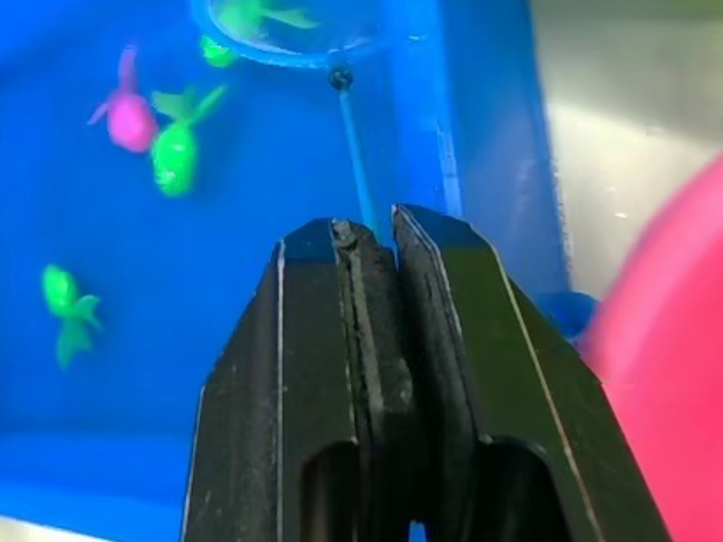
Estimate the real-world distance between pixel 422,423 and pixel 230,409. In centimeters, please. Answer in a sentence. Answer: Measured in 3D, the distance from pixel 422,423 to pixel 230,409 is 1.7 centimetres.
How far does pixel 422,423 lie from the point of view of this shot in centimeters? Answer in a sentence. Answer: Pixel 422,423 is at a depth of 6.3 centimetres.
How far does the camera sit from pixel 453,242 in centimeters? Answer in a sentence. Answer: Pixel 453,242 appears at a camera distance of 7.5 centimetres.
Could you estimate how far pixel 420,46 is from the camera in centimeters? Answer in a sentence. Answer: From the viewpoint of this photo, pixel 420,46 is 12.3 centimetres away.
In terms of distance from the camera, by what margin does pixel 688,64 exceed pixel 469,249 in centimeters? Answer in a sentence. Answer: Depth-wise, pixel 688,64 exceeds pixel 469,249 by 8.5 centimetres.
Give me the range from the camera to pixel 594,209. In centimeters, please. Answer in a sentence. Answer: Pixel 594,209 is at a depth of 17.1 centimetres.
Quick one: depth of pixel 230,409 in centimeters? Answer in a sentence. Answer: Looking through the camera, pixel 230,409 is about 6.1 centimetres away.
